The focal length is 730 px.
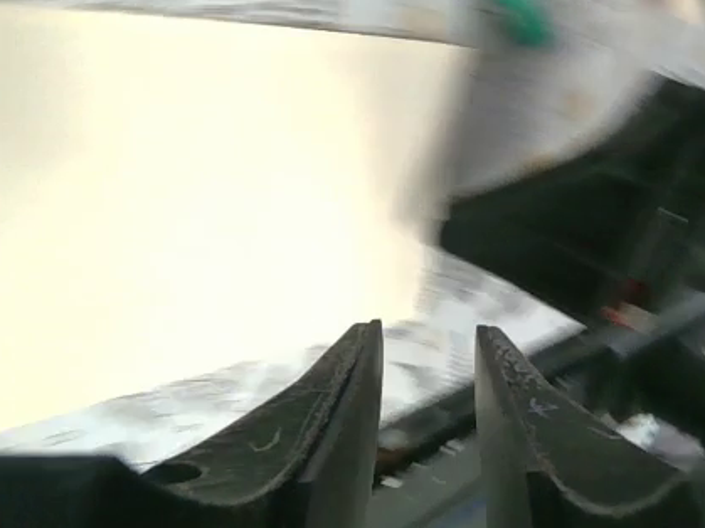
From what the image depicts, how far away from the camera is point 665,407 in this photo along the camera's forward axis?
0.55 meters

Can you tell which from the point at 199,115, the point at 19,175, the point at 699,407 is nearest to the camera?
the point at 19,175

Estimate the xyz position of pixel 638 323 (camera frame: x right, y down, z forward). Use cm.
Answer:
(11.7, 2.5, 28.5)

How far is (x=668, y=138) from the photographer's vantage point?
261 mm

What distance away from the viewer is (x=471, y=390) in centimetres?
41.4

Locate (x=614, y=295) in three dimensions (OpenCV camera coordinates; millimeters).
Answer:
(107, 13, 284)

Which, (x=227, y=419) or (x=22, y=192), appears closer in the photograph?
(x=22, y=192)

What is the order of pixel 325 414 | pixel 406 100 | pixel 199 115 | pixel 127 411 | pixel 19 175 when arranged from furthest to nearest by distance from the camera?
pixel 406 100 > pixel 127 411 > pixel 199 115 > pixel 19 175 > pixel 325 414

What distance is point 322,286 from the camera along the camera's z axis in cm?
30.7

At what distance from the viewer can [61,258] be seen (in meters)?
0.23

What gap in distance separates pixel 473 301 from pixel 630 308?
111 mm

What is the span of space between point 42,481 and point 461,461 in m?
0.42

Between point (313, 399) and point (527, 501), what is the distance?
44mm

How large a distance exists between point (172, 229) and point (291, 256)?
5.4cm

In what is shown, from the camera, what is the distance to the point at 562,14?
342mm

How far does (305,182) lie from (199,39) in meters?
0.07

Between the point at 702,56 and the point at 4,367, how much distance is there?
433mm

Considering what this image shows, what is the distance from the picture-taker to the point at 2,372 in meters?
0.23

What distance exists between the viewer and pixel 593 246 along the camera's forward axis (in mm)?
283

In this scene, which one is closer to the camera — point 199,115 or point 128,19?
point 128,19

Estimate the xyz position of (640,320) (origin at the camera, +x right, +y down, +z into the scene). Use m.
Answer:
(0.117, 0.023, 0.284)

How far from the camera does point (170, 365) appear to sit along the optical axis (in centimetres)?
27.3
